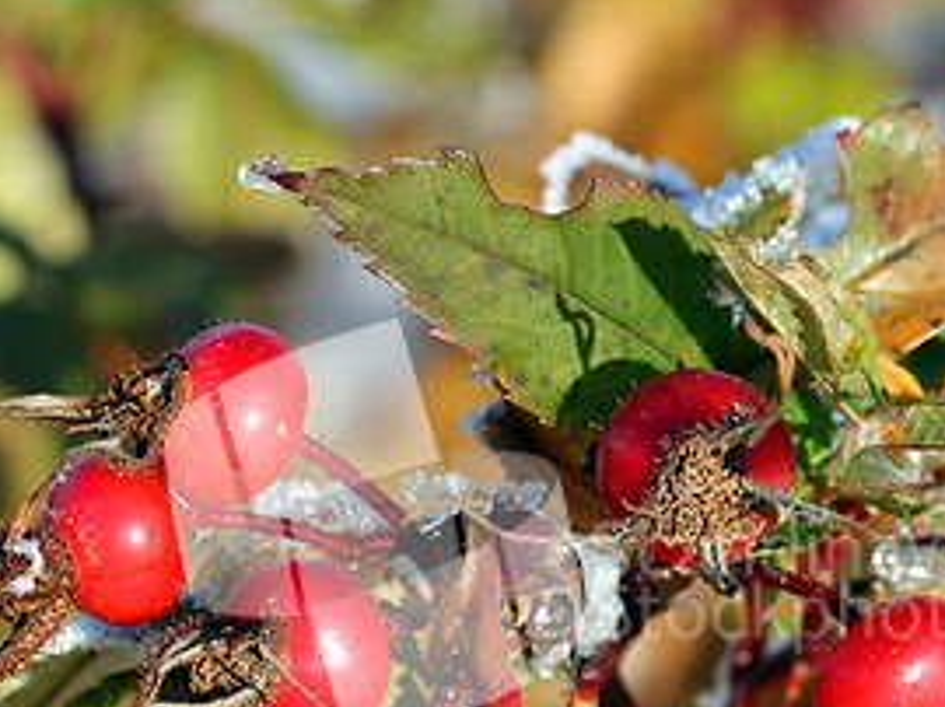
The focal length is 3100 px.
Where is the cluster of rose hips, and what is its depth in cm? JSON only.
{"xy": [236, 666], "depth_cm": 18.6}
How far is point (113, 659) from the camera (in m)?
0.212
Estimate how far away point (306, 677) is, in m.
0.188
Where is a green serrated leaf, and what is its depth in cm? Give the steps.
Position in the image: (537, 278)
Edges: (264, 176), (754, 362)
Apparent span = √((754 - 264)² + (362 - 176)²) = 524 px
True span ≈ 3.4 cm
Depth = focal length × true span / apparent span = 3100 × 3.4 / 524 = 20.1 cm
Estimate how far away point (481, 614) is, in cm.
19.6
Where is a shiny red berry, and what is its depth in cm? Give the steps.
Position in the image: (694, 463)
Edges: (659, 376), (733, 554)
Apparent span = √((733 - 659)² + (554 - 376)²) = 193 px
True span ≈ 1.2 cm
Depth = focal length × true span / apparent span = 3100 × 1.2 / 193 = 19.3 cm
